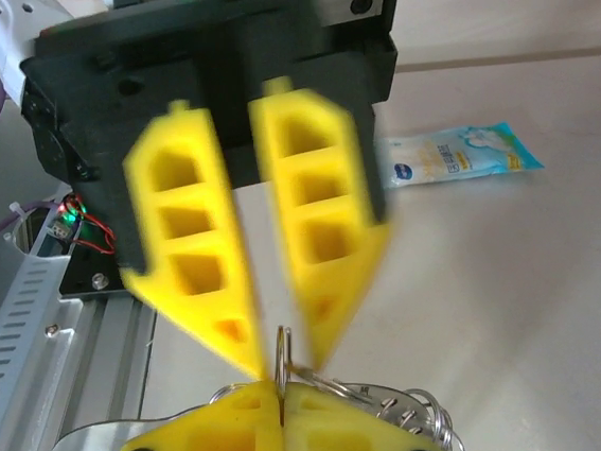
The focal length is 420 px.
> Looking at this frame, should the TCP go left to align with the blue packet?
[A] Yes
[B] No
B
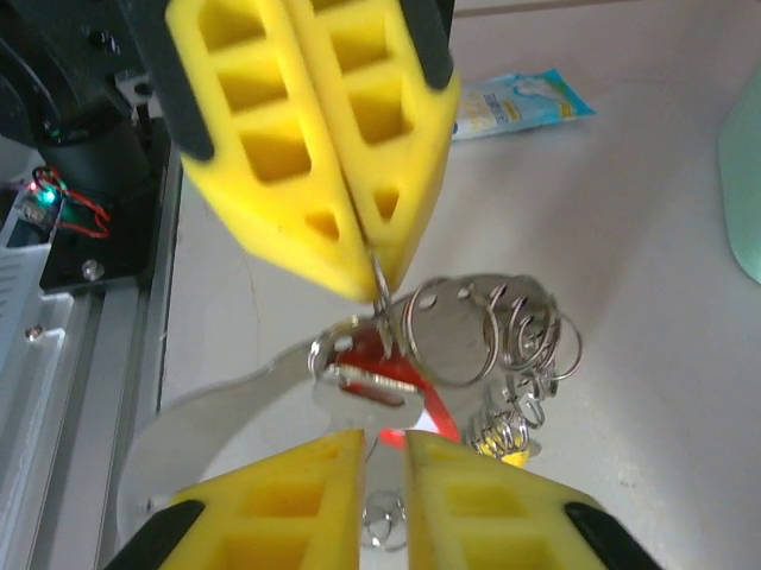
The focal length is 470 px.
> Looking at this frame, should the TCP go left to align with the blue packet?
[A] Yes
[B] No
B
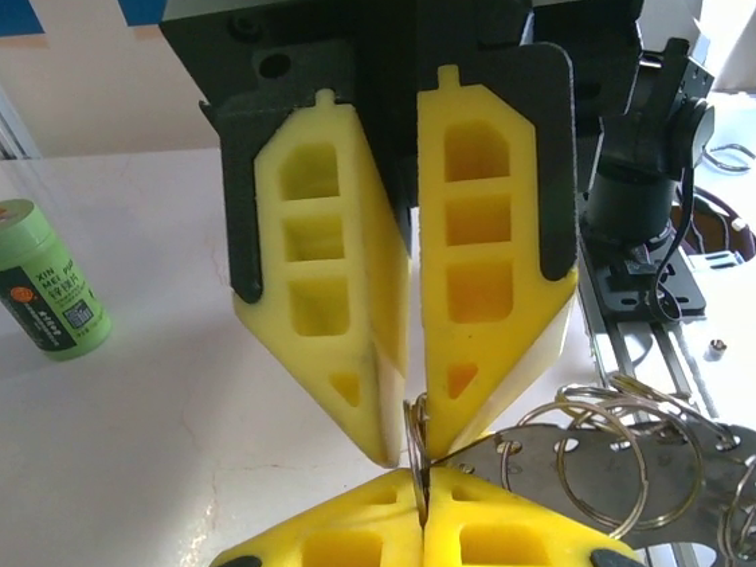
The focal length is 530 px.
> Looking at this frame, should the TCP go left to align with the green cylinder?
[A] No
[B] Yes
B
